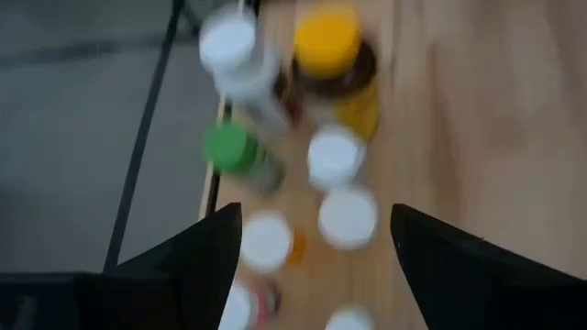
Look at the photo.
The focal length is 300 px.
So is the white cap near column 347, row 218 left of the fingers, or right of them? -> From the hand's current position, the white cap near column 347, row 218 is to the right.
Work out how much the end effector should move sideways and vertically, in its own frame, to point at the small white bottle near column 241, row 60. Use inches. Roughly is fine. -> The sideways and vertical offset from the gripper's axis to the small white bottle near column 241, row 60 is 2 inches to the left and 2 inches up.
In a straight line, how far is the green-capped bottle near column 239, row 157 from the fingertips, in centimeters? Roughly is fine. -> The green-capped bottle near column 239, row 157 is located 15 centimeters from the end effector's fingertips.
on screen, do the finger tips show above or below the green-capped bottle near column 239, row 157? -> The finger tips appear below the green-capped bottle near column 239, row 157 in the shot.
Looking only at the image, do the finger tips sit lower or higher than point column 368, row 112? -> The finger tips are lower in the image.
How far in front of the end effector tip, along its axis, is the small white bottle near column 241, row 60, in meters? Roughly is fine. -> The gripper's remaining advance to be level with the small white bottle near column 241, row 60 is 0.16 meters.
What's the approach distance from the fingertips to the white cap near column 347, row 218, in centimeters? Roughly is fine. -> Ignoring sideways offset, the white cap near column 347, row 218 is ahead of the fingertips along the tool axis by 10 centimeters.
